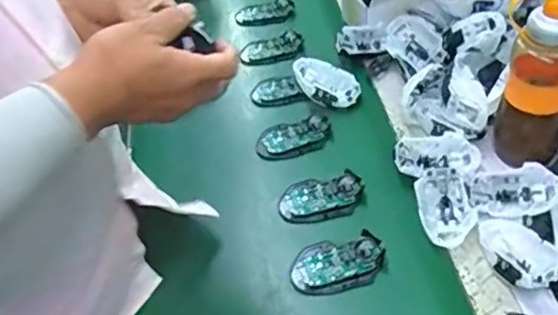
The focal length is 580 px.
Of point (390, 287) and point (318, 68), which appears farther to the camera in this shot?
point (318, 68)

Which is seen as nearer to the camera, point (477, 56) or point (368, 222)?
point (368, 222)

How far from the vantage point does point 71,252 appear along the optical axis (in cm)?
56.3

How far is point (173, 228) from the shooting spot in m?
0.714

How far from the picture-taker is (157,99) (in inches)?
19.83

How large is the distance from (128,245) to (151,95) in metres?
0.245

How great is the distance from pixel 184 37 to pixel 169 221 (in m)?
0.257

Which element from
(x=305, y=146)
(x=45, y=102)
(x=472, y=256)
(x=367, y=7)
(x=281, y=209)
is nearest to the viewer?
(x=45, y=102)

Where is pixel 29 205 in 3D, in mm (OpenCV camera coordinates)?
(-176, 34, 423)

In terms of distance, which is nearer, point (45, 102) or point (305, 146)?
point (45, 102)

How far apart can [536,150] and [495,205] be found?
10.4 cm

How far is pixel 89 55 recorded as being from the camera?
1.503 feet

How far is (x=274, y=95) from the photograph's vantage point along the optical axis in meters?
0.979

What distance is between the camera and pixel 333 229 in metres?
0.761

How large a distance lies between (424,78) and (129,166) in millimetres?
457

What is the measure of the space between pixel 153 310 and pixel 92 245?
0.536 ft

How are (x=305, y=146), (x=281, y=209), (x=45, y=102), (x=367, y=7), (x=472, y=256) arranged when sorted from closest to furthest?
1. (x=45, y=102)
2. (x=472, y=256)
3. (x=281, y=209)
4. (x=305, y=146)
5. (x=367, y=7)

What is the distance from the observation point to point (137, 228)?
2.251ft

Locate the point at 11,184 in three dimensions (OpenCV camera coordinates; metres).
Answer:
(-0.180, 0.018, 0.404)

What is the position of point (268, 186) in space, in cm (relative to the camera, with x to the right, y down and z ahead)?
(-1.4, 4.1, 82.6)

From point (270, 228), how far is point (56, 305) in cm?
28.8

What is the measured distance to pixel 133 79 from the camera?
47.6cm

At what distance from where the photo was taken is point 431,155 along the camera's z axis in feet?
2.636
